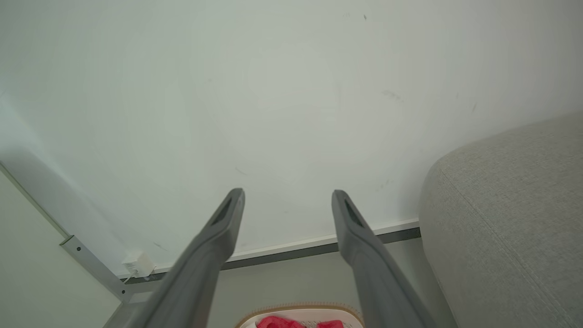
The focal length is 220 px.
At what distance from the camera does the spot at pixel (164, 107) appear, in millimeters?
564 millimeters.

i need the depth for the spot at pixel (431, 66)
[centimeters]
43.5 centimeters.

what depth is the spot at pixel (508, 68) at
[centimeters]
41.3 centimeters.

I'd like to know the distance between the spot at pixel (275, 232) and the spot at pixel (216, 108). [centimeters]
41.5 centimeters.

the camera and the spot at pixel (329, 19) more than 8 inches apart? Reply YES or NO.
YES.

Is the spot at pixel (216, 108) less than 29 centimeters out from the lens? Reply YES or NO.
NO.

